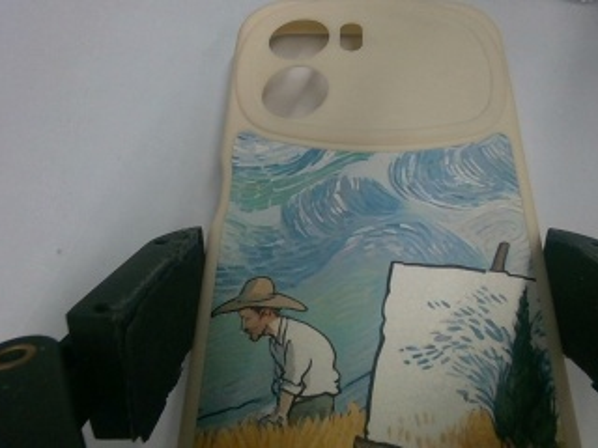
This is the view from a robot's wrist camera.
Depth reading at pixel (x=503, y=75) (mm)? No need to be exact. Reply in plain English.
About 99 mm from the camera.
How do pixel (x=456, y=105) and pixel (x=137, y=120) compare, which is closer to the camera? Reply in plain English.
Pixel (x=456, y=105) is nearer.
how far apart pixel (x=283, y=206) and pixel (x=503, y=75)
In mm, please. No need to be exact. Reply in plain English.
It's about 66 mm.
